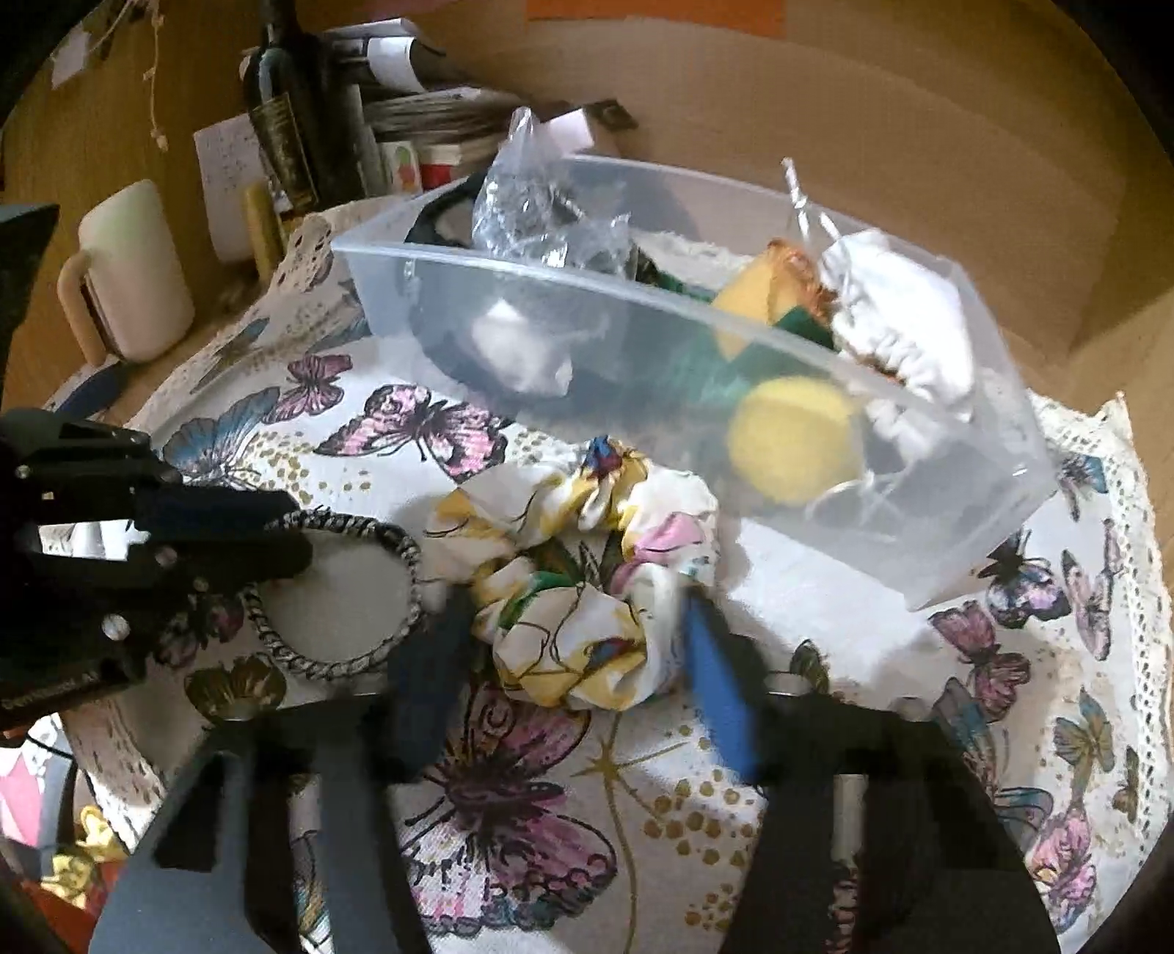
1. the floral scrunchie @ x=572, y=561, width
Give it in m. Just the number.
0.070
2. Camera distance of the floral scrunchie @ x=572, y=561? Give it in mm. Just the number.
135
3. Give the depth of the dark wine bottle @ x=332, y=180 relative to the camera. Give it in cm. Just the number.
23.2
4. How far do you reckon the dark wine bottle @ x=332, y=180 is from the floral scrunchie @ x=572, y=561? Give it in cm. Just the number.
30.9
